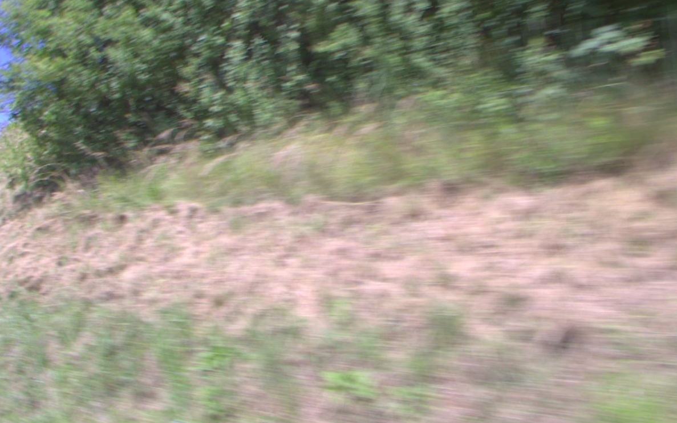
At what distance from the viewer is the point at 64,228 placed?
620cm

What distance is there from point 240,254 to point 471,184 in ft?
5.68

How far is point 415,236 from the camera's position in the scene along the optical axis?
141 inches

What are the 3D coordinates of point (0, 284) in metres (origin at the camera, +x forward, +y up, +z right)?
(5.35, -0.69, -3.31)

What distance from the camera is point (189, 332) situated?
10.8 feet

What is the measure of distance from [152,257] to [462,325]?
298 centimetres

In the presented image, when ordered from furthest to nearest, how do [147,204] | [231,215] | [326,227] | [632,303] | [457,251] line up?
[147,204]
[231,215]
[326,227]
[457,251]
[632,303]

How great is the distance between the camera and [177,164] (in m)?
5.49

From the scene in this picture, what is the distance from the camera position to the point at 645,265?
2.75 meters

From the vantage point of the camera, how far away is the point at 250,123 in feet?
19.3

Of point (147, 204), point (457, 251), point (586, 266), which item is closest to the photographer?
point (586, 266)

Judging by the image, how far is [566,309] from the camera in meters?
2.61

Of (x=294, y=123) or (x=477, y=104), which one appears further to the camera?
(x=294, y=123)

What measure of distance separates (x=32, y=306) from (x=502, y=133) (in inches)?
151

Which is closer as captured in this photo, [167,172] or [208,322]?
[208,322]

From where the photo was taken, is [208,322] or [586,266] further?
[208,322]

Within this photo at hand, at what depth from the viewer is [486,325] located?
2705mm

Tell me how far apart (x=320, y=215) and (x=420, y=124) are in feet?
3.87

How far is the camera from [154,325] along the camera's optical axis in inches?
137

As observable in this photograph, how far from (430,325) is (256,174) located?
2.52 meters

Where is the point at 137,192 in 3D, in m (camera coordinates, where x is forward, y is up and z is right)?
(5.66, 0.18, -2.05)

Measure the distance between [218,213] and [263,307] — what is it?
5.56 ft

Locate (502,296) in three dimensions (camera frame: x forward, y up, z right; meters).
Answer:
(2.80, -0.41, 0.82)
